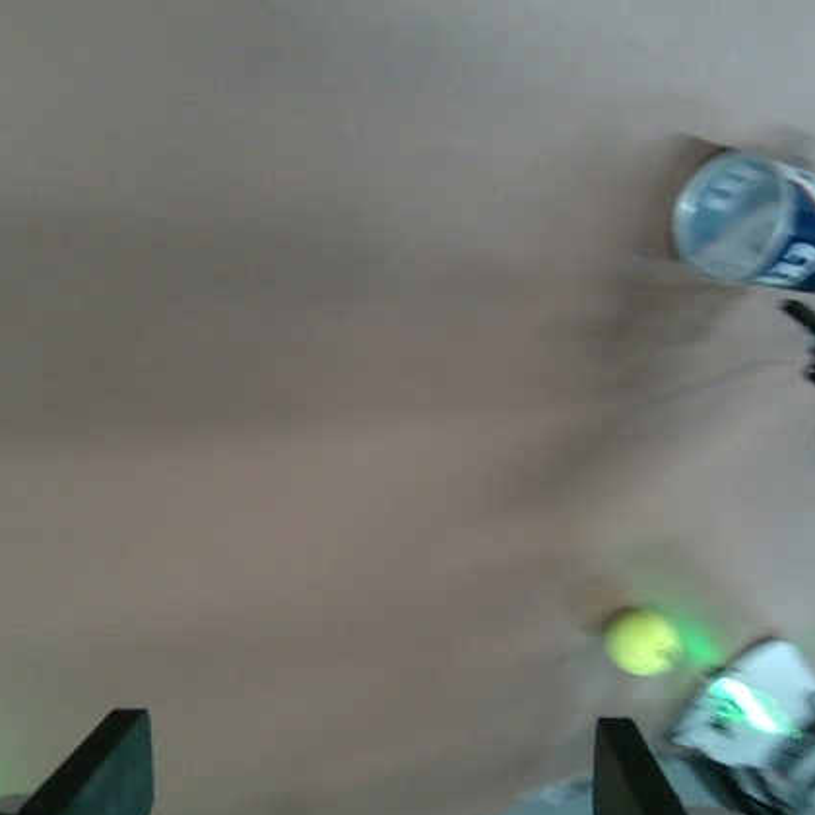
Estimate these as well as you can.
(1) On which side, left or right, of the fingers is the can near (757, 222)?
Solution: Confirmed: right.
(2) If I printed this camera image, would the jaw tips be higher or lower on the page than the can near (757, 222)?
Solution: The jaw tips are lower in the camera image.
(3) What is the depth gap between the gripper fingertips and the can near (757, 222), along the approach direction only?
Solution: Around 29.2 centimeters to go.
